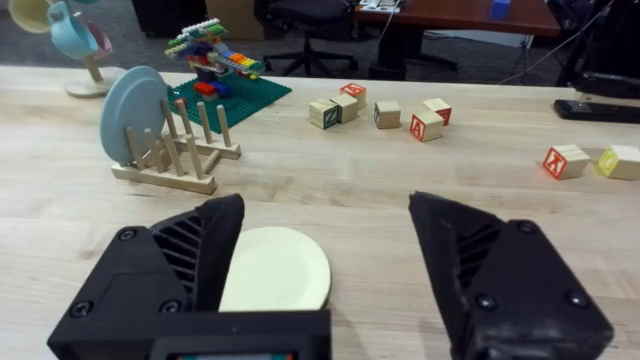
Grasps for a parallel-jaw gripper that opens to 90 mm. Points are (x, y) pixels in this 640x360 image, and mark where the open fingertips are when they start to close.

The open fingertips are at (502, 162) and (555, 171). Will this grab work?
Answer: No

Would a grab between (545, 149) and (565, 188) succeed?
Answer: Yes

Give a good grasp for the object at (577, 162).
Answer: [[535, 156], [592, 177]]

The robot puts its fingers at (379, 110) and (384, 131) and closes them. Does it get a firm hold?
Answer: Yes

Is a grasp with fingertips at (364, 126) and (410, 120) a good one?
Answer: Yes

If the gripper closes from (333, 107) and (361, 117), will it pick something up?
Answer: Yes

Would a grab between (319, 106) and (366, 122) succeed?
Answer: Yes

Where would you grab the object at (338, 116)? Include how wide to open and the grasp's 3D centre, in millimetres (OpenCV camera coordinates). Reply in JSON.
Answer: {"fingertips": [[301, 114], [335, 130]], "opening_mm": 64, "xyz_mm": [-9, -75, 520]}

